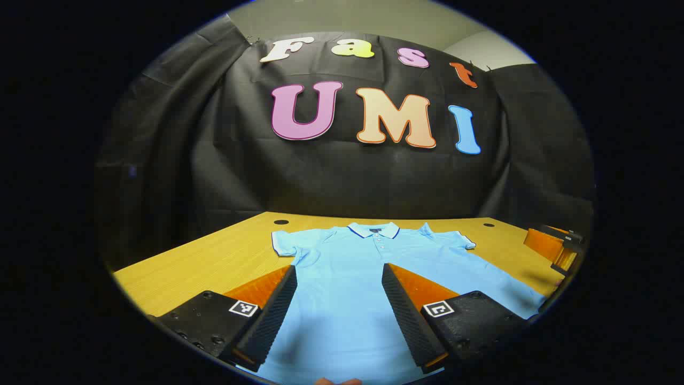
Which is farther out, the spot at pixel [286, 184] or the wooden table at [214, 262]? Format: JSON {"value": "spot at pixel [286, 184]"}
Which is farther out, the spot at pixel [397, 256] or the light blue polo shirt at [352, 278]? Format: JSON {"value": "spot at pixel [397, 256]"}
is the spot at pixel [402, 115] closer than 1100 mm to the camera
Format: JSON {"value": true}
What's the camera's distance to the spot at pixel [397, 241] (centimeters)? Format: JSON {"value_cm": 40.2}
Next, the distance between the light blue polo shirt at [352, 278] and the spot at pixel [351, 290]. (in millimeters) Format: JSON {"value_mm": 34}
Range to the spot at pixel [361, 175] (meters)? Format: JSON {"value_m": 0.645}
